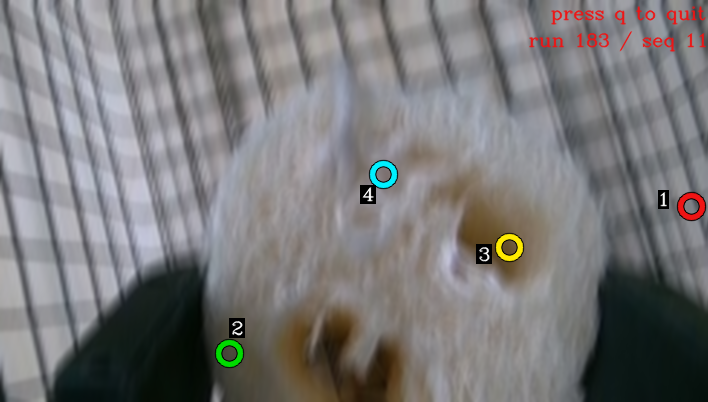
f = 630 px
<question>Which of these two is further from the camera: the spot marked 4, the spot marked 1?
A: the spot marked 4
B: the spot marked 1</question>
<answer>B</answer>
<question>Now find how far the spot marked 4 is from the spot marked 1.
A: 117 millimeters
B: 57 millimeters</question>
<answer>A</answer>
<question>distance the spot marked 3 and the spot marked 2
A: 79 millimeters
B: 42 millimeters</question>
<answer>B</answer>
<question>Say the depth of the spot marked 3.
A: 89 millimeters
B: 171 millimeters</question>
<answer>A</answer>
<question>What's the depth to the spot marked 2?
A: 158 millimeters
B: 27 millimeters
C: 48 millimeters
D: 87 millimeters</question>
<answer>D</answer>
